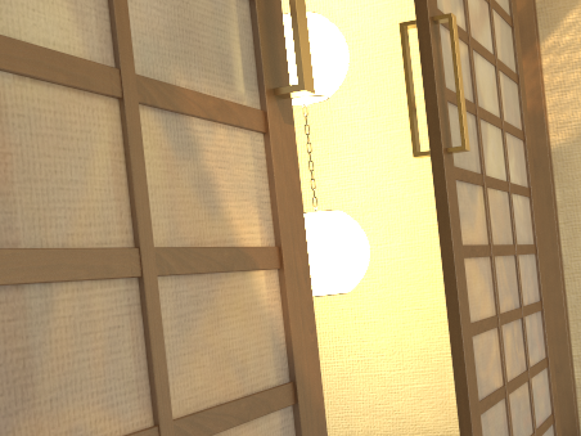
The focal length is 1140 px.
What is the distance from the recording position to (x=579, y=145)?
176 inches

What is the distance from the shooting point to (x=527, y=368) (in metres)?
3.24

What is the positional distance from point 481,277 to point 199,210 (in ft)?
5.21

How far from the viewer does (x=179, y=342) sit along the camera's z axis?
3.99 feet

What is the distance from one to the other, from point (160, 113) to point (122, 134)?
0.10m

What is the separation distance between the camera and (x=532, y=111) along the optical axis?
4443 mm

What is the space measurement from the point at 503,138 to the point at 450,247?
888mm

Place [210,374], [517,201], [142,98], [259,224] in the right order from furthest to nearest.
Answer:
[517,201] > [259,224] > [210,374] > [142,98]

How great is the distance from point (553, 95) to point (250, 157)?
326cm

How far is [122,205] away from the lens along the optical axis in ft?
3.74

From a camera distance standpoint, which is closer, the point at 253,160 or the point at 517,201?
the point at 253,160

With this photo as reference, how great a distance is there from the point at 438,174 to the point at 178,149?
1301mm

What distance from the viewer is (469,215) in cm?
273

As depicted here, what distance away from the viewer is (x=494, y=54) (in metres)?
3.30

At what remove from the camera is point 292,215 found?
1562mm

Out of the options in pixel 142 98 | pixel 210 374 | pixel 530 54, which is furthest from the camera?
pixel 530 54

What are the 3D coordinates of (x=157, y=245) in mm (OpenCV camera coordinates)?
(-140, 29, 1199)

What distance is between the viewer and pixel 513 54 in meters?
3.65

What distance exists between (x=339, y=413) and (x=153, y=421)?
3.70 metres

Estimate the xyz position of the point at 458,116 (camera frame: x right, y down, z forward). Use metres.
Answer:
(0.40, -0.24, 2.74)

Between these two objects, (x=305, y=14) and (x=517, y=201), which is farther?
(x=517, y=201)

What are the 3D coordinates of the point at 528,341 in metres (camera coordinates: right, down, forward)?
(0.70, 0.36, 3.34)

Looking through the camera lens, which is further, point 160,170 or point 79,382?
point 160,170
